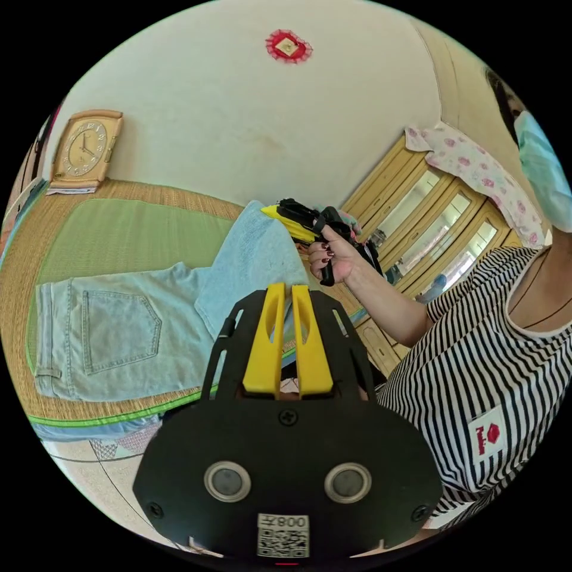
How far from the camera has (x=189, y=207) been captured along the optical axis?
0.803 m

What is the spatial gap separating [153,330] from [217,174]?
107.9cm

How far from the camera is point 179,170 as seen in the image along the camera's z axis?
2.439ft

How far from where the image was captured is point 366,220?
1684 millimetres

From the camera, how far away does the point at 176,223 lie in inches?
25.98

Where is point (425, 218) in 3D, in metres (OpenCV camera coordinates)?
(1.400, -0.743, 1.278)

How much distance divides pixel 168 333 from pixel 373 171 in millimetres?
2314

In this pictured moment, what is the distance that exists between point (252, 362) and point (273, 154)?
1.393m

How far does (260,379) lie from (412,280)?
6.484 ft

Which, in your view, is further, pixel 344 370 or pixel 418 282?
pixel 418 282

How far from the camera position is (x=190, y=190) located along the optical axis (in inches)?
35.72

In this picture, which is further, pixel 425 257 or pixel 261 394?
pixel 425 257

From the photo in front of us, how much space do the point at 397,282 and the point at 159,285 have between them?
1997 millimetres

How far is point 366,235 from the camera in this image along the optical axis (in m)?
1.709

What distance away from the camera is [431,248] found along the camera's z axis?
51.84 inches

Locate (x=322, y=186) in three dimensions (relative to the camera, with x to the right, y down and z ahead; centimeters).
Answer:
(33.9, -106.7, 149.6)

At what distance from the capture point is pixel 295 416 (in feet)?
0.156

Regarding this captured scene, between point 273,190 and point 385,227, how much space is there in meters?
1.262

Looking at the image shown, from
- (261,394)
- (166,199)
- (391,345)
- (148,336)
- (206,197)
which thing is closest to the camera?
(261,394)

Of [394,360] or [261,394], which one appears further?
[394,360]

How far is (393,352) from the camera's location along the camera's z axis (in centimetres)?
167.1

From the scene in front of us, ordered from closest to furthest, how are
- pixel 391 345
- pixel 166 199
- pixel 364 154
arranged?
pixel 166 199
pixel 364 154
pixel 391 345

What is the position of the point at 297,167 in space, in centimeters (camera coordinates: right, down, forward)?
(7.4, -104.1, 118.3)
